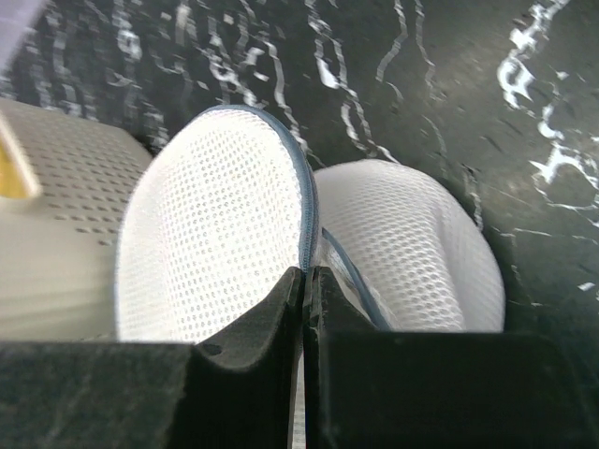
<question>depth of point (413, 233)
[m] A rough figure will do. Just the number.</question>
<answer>0.19</answer>
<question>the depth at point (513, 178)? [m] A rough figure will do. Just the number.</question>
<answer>0.21</answer>
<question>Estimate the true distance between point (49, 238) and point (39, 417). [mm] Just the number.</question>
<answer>250</answer>
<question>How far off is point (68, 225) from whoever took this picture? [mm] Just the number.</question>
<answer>261</answer>
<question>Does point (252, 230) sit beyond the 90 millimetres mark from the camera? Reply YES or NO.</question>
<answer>YES.</answer>
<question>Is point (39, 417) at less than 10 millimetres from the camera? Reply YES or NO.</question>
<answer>NO.</answer>
